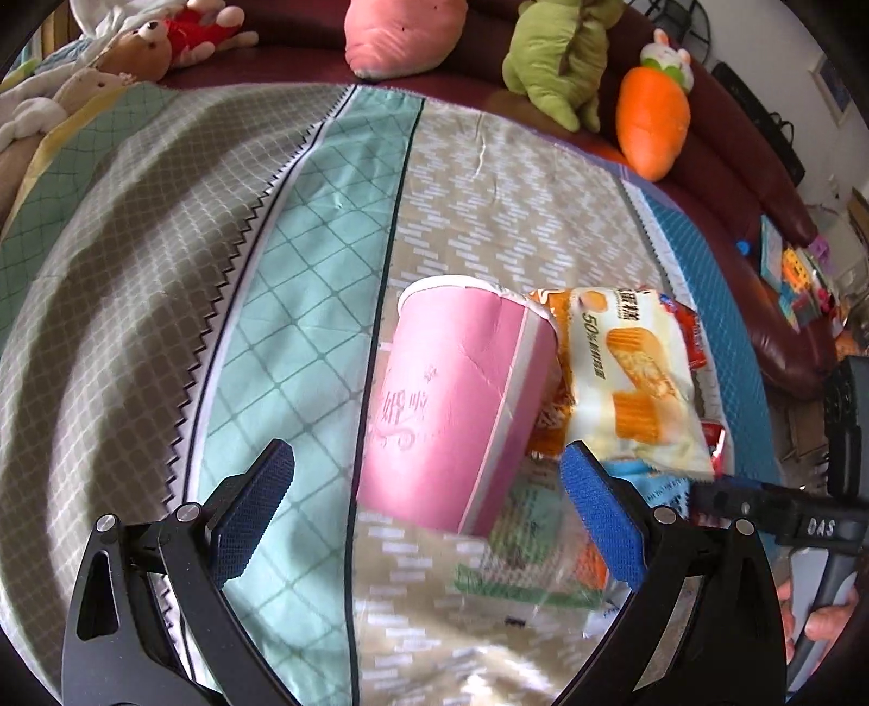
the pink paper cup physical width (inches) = 2.1
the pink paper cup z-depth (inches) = 4.1
